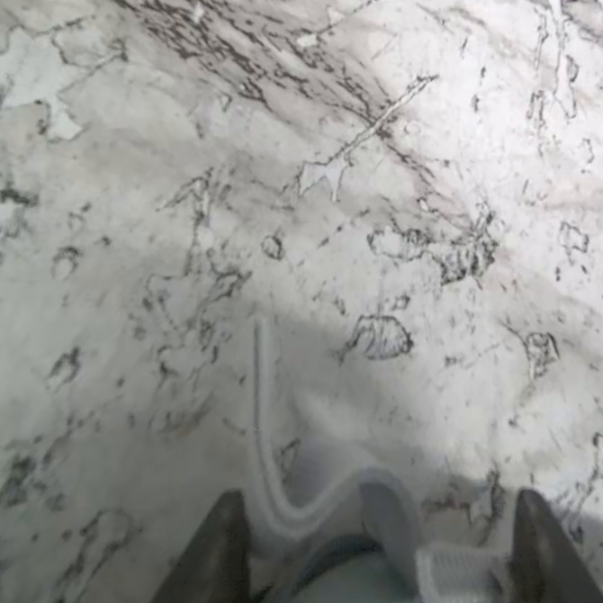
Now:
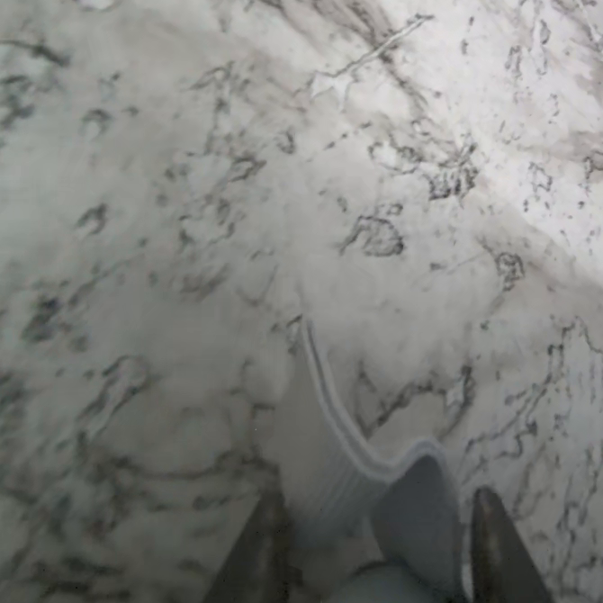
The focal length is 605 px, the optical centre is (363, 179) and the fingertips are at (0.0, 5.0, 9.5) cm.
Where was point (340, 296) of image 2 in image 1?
[341, 411]
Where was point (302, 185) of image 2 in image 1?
[293, 292]
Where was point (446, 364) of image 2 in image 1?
[469, 473]
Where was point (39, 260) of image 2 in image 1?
[11, 418]
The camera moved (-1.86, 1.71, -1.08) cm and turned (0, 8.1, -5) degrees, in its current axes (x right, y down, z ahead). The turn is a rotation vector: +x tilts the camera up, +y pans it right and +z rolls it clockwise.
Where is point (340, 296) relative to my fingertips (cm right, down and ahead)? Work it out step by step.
In image 1: (341, 411)
Lens distortion: small
Corrected for the turn = (341, 411) rotated by (0, -8.1, 5) degrees = (234, 408)
Disparity in y = 408 − 296 = 112 px
Pixels from centre = 408 − 179 = 229 px
Depth = (focal length × move down − pixels from centre × move ahead) ÷ disparity = (605 × 1.71 − 229 × (-1.08)) ÷ 112 = (1034.55 − (-247.32)) ÷ 112 = 1281.87 ÷ 112 = 11.4 cm
Right of the camera = (x − centre x) × depth ÷ focal length = (340 − 363) × 11.4 ÷ 605 = -0.4 cm
Down from the camera = (y − centre y) × depth ÷ focal length = (296 − 179) × 11.4 ÷ 605 = 2.2 cm
Offset = (right, down, depth) − fingertips = (-0.4, 2.2, 11.4) − (0.0, 5.0, 9.5) = (-0.4, -2.8, 1.9) cm
If I closed now, would that point be between the fingertips? no
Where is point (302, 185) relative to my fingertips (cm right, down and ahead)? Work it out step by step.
In image 1: (293, 292)
Lens distortion: small
Corrected for the turn = (293, 292) rotated by (0, -8.1, 5) degrees = (194, 285)
Disparity in x = 194 − 302 = -108 px
Pixels from centre = 194 − 363 = -169 px
Depth = (focal length × move right − pixels from centre × move ahead) ÷ disparity = (605 × (-1.86) − (-169) × (-1.08)) ÷ (-108) = (-1125.3 − 182.52) ÷ (-108) = -1307.82 ÷ (-108) = 12.1 cm
Right of the camera = (x − centre x) × depth ÷ focal length = (302 − 363) × 12.1 ÷ 605 = -1.2 cm
Down from the camera = (y − centre y) × depth ÷ focal length = (185 − 179) × 12.1 ÷ 605 = 0.1 cm
Offset = (right, down, depth) − fingertips = (-1.2, 0.1, 12.1) − (0.0, 5.0, 9.5) = (-1.2, -4.9, 2.6) cm
If I closed now, would that point be between the fingertips? no
